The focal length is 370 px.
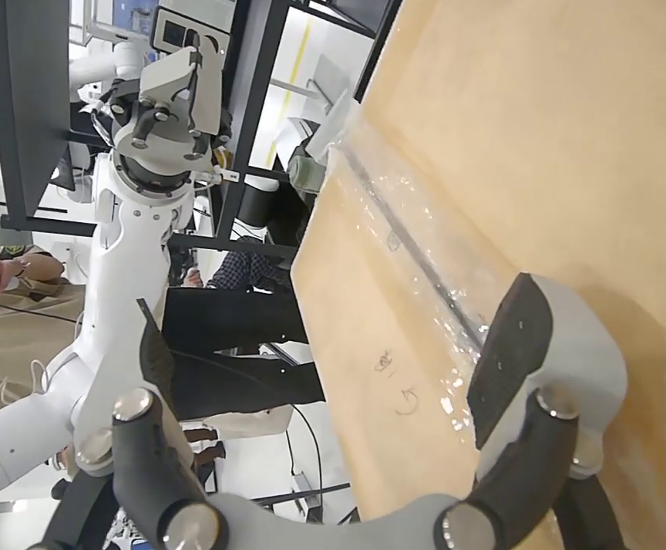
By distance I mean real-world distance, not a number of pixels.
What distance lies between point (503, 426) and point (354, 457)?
0.153m

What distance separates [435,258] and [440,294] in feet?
0.052

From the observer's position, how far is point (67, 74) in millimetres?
682

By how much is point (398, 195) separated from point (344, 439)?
0.140 m

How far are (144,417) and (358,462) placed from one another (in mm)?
155

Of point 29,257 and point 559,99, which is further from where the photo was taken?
point 29,257

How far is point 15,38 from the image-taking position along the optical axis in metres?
0.452

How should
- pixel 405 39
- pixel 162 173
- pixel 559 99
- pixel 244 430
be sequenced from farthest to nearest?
pixel 244 430 > pixel 162 173 > pixel 405 39 > pixel 559 99

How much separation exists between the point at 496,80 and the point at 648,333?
10.4 centimetres

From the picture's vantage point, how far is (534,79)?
12.4 centimetres

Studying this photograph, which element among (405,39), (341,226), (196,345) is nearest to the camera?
(405,39)

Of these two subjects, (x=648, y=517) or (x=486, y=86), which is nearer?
(x=648, y=517)

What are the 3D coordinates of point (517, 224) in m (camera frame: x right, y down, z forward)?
(0.066, -0.016, 0.129)

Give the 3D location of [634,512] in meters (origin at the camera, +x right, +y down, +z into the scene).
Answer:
(0.078, 0.062, 0.089)

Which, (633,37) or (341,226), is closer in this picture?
(633,37)

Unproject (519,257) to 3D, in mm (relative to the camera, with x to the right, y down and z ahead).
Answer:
(66, -4, 128)

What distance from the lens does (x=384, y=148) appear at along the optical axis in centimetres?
20.0

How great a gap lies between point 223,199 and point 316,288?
1.566 ft

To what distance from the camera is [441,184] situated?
165 mm

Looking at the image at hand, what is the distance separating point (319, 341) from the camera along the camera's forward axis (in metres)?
0.253

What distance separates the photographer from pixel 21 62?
0.487 metres

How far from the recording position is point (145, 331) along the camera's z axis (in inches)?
3.98

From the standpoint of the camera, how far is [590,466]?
0.072 m
